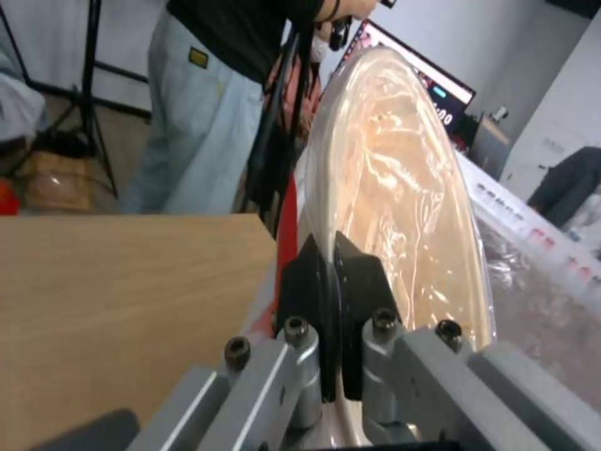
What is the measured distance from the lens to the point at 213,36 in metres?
0.755

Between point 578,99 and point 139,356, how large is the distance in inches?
218.37

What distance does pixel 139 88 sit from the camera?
7.304 feet

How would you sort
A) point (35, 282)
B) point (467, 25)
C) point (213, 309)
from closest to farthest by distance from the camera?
point (35, 282) < point (213, 309) < point (467, 25)

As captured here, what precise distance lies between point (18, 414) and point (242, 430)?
32.2 cm

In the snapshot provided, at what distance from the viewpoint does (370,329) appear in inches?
3.81

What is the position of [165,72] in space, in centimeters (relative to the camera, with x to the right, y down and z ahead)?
(-35.7, -31.6, 80.6)

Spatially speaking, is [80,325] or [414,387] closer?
[414,387]

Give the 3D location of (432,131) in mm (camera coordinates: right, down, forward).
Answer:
(85, -48, 195)

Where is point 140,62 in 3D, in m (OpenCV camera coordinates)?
(-1.146, -0.909, 2.175)

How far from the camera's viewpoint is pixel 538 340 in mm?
308

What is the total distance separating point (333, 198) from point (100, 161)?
6.631 ft

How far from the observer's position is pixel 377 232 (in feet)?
0.606

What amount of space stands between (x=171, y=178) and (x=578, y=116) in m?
5.225

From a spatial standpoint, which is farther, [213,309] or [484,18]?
[484,18]

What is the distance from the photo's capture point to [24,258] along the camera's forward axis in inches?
14.21

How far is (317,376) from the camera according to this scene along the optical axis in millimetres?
98

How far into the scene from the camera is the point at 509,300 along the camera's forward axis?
1.044ft

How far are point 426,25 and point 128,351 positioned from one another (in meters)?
3.632

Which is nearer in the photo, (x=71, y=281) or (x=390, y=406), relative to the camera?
(x=390, y=406)

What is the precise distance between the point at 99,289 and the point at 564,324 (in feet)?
1.685

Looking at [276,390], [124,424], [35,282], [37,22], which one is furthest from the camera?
[37,22]

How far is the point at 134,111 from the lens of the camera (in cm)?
228.2
